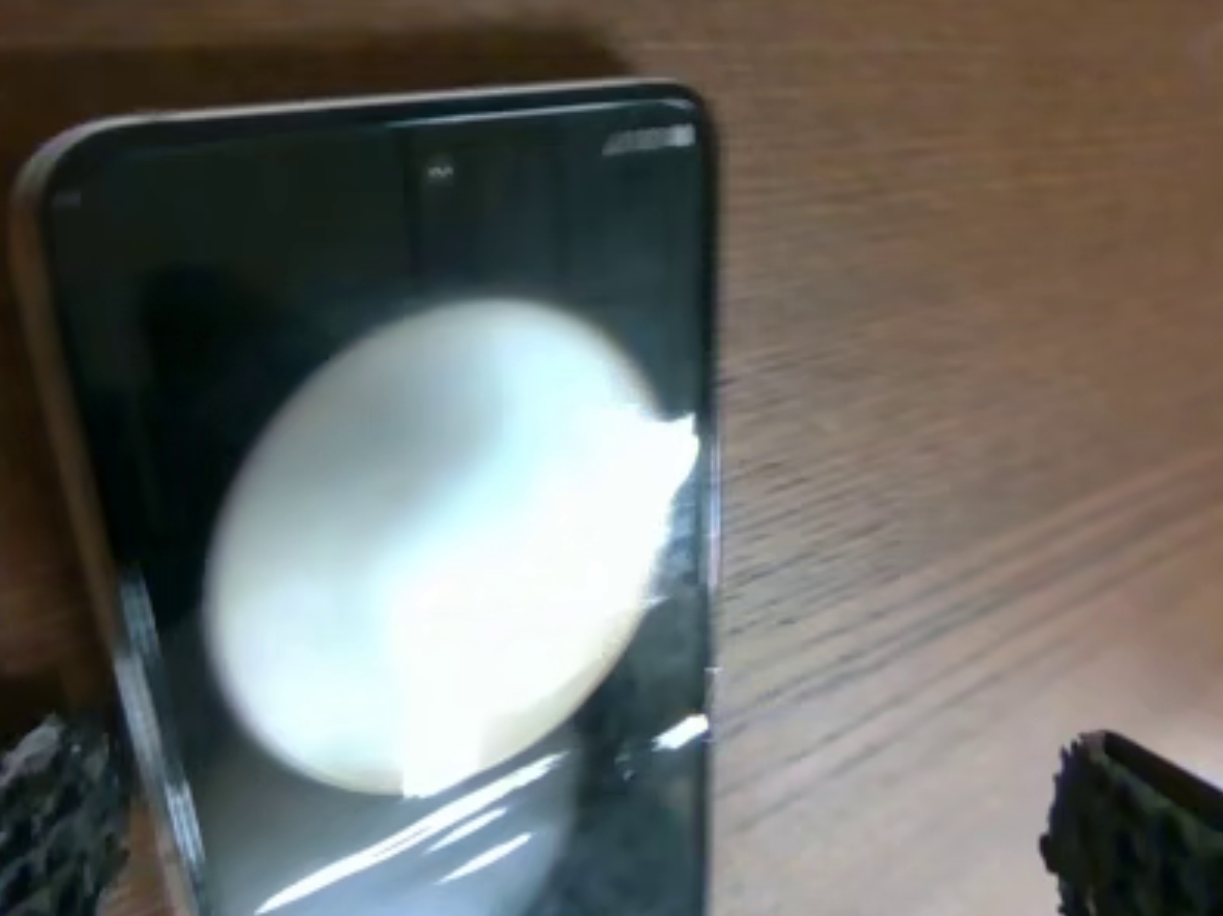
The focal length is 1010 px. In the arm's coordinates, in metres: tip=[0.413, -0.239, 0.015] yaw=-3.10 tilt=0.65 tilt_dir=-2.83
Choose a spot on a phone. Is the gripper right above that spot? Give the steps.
Phone: at (268, 240)
Where the gripper would land: (466, 671)
Error right in the picture ~ -0.019 m
Error up in the picture ~ 0.050 m
Picture right, in the arm's axes = (cos(yaw), sin(yaw)) = (cos(-3.10), sin(-3.10)) = (-0.999, -0.042)
Picture up, in the arm's axes = (-sin(yaw), cos(yaw)) = (0.042, -0.999)
Move = error right * picture right + error up * picture up = -0.019 * (-0.999, -0.042) + 0.050 * (0.042, -0.999) = (0.021, -0.049) m
Goal = tip + move = (0.413, -0.239) + (0.021, -0.049) = (0.434, -0.288) m
Distance to move = sqrt(0.021**2 + (-0.049)**2) = 0.053 m
Lined up (within 0.02 m)? 0.053 >= 0.02, so no
